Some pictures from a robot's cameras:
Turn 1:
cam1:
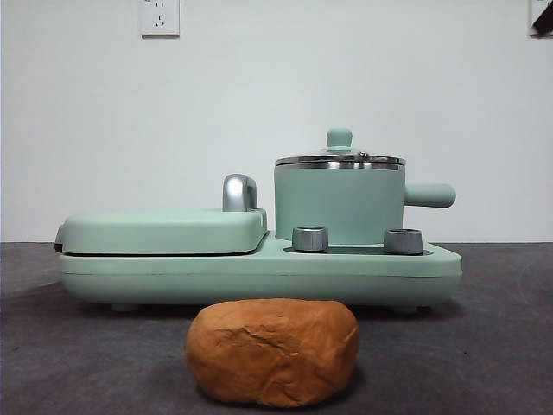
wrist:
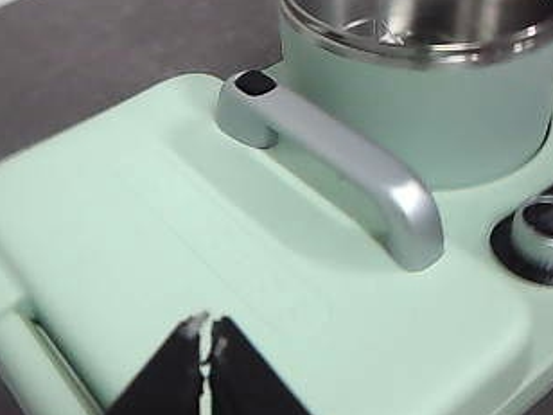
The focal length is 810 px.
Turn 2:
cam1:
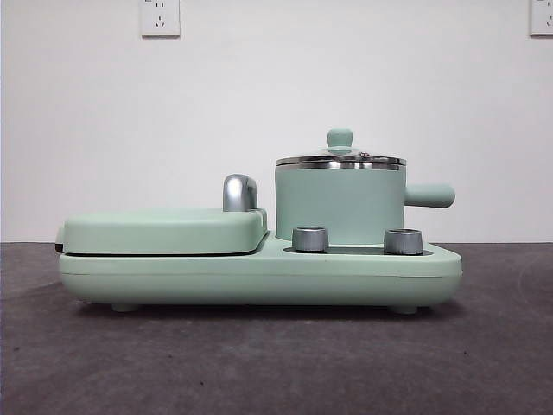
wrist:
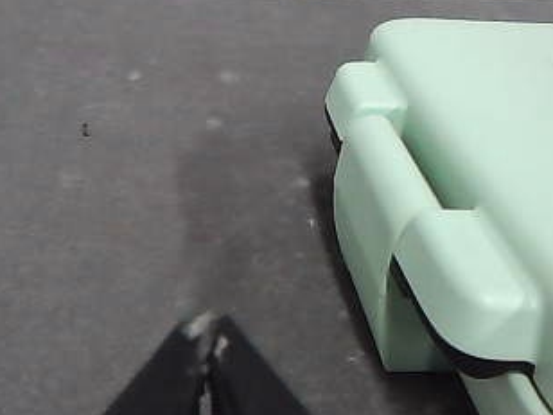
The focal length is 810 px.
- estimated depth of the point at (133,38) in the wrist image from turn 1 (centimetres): 67.8
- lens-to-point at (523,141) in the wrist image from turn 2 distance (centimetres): 30.3
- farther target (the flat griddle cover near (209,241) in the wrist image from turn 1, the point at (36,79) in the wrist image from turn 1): point at (36,79) in the wrist image from turn 1
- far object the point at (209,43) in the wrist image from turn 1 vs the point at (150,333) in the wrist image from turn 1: point at (209,43) in the wrist image from turn 1
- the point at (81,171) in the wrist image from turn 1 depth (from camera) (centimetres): 43.1
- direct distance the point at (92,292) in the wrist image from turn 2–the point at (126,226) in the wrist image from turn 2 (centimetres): 5.1
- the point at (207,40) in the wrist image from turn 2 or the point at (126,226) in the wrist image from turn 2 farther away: point at (207,40) in the wrist image from turn 2
